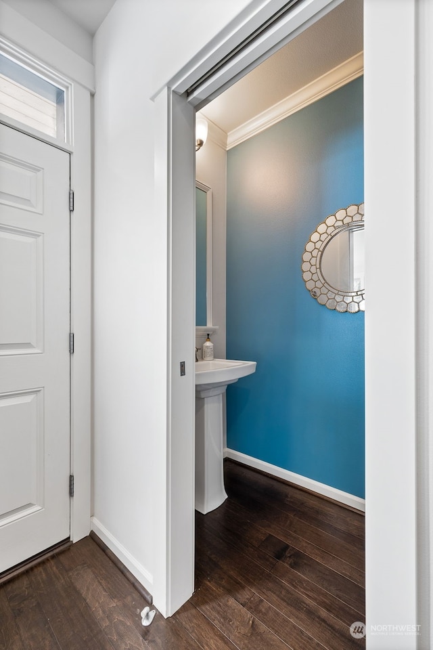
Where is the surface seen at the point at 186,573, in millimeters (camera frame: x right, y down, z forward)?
(-125, 1031, 1226)

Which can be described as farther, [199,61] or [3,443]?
[3,443]

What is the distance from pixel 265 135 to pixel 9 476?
9.05 feet

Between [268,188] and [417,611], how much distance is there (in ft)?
7.82

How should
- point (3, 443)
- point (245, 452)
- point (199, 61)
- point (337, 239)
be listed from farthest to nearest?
point (245, 452) > point (337, 239) > point (3, 443) > point (199, 61)

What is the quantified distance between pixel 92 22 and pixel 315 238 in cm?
174

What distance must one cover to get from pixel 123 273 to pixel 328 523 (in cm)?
183

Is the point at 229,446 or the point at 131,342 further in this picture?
the point at 229,446

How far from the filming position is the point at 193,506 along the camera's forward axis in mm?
1250

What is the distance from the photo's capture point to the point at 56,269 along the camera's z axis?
153cm

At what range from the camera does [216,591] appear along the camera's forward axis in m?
1.28

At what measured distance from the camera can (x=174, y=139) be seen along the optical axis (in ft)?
3.79

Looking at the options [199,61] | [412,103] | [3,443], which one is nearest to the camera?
[412,103]

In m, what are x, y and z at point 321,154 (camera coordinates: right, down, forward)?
(0.71, -1.16, 2.00)

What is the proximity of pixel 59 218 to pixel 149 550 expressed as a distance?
1640 mm

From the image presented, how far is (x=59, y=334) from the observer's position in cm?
155

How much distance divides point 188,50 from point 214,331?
71.4 inches

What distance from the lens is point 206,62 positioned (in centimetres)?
101

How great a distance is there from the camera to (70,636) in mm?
1084

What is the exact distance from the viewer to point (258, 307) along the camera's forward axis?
94.8 inches

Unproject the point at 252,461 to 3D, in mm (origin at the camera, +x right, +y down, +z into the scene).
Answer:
(296, 1115, 2410)

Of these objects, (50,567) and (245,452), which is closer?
(50,567)

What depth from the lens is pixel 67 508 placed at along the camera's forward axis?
157 cm
